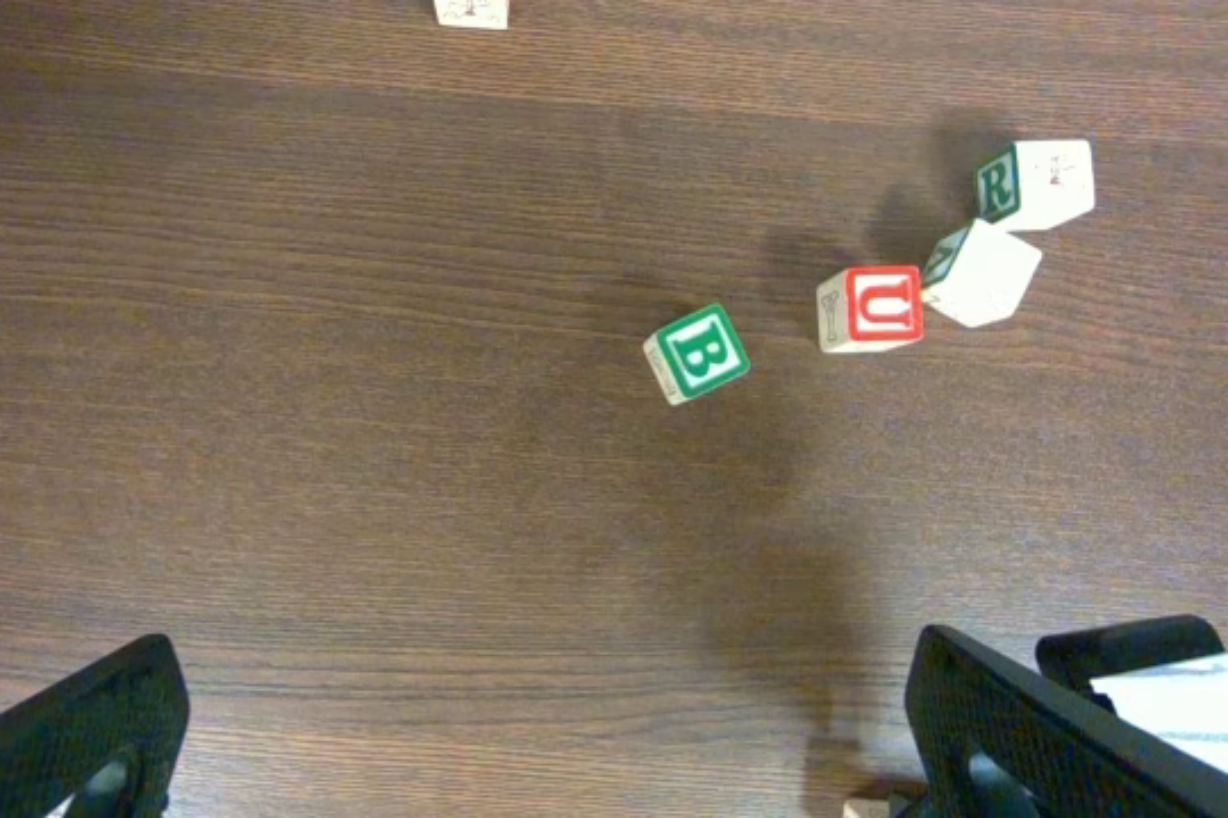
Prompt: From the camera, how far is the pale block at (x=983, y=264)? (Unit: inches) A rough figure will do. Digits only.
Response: 12

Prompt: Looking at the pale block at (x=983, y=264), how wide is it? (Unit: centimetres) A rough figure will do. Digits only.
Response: 4

